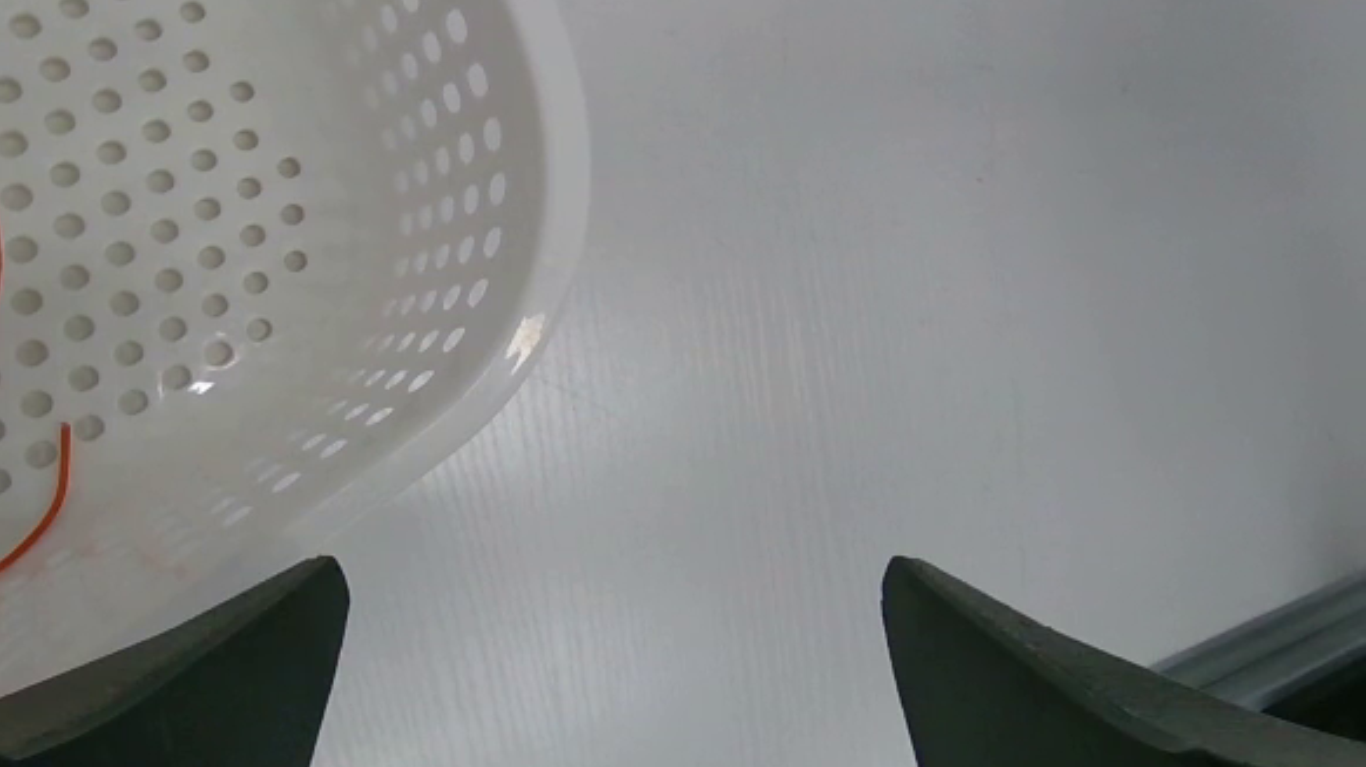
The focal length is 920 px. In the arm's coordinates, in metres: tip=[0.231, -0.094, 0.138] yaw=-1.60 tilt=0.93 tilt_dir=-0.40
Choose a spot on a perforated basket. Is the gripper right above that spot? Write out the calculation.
Perforated basket: pixel (273, 132)
Where the gripper would land: (419, 518)
Error right in the picture ≈ -0.039 m
Error up in the picture ≈ 0.104 m
Picture right, in the arm's axes = (cos(yaw), sin(yaw)) = (cos(-1.60), sin(-1.60)) = (-0.029, -1.000)
Picture up, in the arm's axes = (-sin(yaw), cos(yaw)) = (1.000, -0.029)
Move = error right × picture right + error up × picture up = -0.039 × (-0.029, -1.000) + 0.104 × (1.000, -0.029) = (0.105, 0.036) m
Goal = tip + move = (0.231, -0.094) + (0.105, 0.036) = (0.336, -0.058) m
Length of the move = √(0.105² + 0.036²) = 0.111 m
Lined up (within 0.02 m)? 0.111 ≥ 0.02, so no
